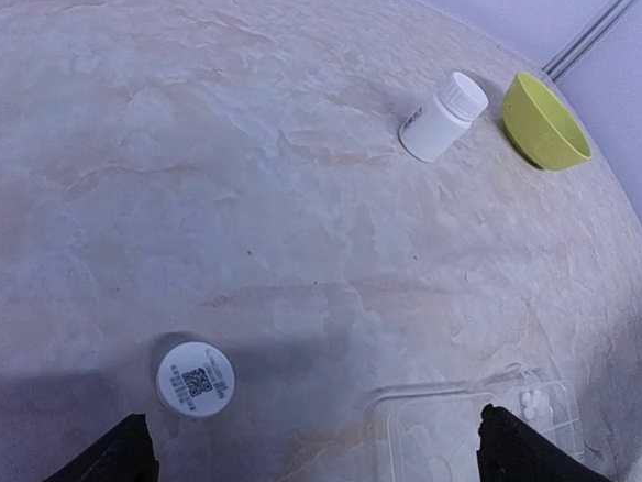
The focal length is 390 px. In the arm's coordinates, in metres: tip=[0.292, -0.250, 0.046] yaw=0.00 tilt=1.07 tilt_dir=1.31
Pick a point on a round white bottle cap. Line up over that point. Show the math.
Round white bottle cap: pixel (196, 375)
Spot straight below the gripper: (267, 443)
Error right in the image ≈ -0.028 m
Error up in the image ≈ 0.020 m
Image right, in the arm's axes = (cos(yaw), sin(yaw)) = (cos(0.00), sin(0.00)) = (1.000, 0.000)
Image up, in the arm's axes = (-sin(yaw), cos(yaw)) = (0.000, 1.000)
Move = error right × image right + error up × image up = -0.028 × (1.000, 0.000) + 0.020 × (0.000, 1.000) = (-0.028, 0.020) m
New position = tip + move = (0.292, -0.250) + (-0.028, 0.020) = (0.264, -0.230) m
Distance to move = √((-0.028)² + 0.020²) = 0.034 m
Lined up before moving (within 0.02 m)? 0.034 ≥ 0.02, so no
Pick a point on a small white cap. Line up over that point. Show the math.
Small white cap: pixel (462, 96)
Spot straight below the gripper: (267, 443)
Error right in the image ≈ 0.090 m
Error up in the image ≈ 0.173 m
Image right, in the arm's axes = (cos(yaw), sin(yaw)) = (cos(0.00), sin(0.00)) = (1.000, 0.000)
Image up, in the arm's axes = (-sin(yaw), cos(yaw)) = (0.000, 1.000)
Move = error right × image right + error up × image up = 0.090 × (1.000, 0.000) + 0.173 × (0.000, 1.000) = (0.090, 0.173) m
New position = tip + move = (0.292, -0.250) + (0.090, 0.173) = (0.382, -0.077) m
Distance to move = √(0.090² + 0.173²) = 0.195 m
Lined up before moving (within 0.02 m)? 0.195 ≥ 0.02, so no
